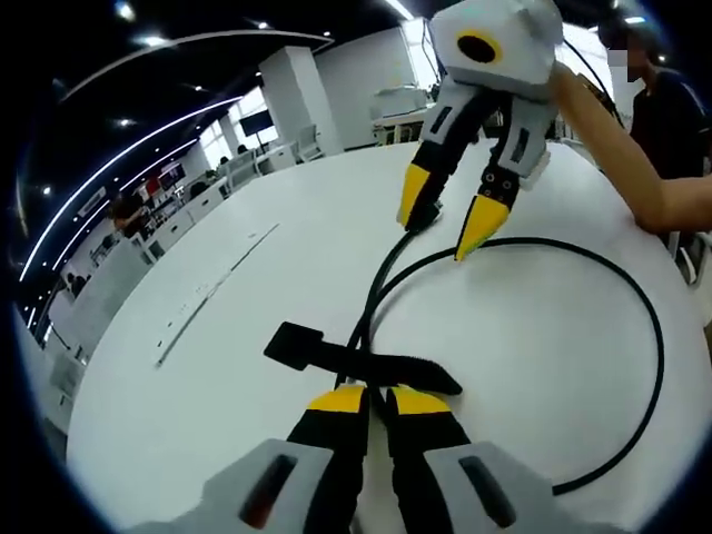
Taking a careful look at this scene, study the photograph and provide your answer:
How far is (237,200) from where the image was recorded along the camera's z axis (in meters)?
0.677

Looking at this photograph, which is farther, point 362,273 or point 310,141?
point 310,141

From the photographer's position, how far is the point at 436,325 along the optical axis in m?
0.148

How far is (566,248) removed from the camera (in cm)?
15.8

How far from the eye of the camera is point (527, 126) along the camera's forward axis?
0.102 metres

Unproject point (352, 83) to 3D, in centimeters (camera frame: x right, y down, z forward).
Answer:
(-42.0, -365.8, 339.5)

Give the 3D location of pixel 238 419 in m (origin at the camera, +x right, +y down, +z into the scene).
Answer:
(-0.096, 0.103, 0.123)

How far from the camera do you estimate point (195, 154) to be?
14.239 feet

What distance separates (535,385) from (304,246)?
26.8cm

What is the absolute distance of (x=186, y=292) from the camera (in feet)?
0.959

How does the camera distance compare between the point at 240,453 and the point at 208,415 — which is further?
the point at 208,415

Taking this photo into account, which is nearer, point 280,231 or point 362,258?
point 362,258

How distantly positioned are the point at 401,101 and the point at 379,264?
2.222 m

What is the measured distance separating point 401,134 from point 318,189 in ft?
5.863

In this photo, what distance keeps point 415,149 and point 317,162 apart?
1.147 feet

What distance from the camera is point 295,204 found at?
41.7 cm

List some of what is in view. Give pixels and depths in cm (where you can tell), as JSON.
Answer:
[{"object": "round white table", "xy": [200, 412], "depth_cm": 13.0}, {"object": "flat black Velcro strap", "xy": [295, 343], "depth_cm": 16.7}, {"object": "black charging cable", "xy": [661, 346]}]

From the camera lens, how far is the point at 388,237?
0.788ft
